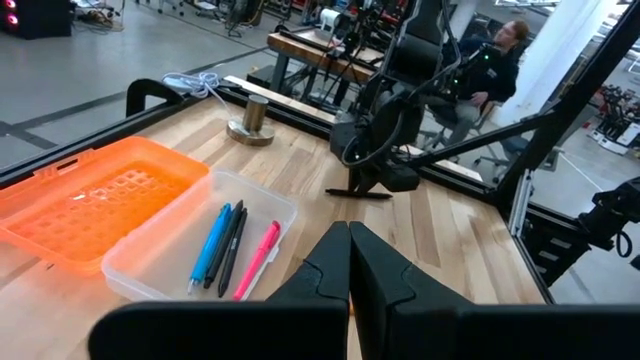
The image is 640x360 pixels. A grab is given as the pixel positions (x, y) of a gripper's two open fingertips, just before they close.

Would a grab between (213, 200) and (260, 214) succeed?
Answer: No

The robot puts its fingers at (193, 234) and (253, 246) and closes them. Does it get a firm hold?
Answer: Yes

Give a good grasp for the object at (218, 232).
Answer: [[199, 237], [247, 248]]

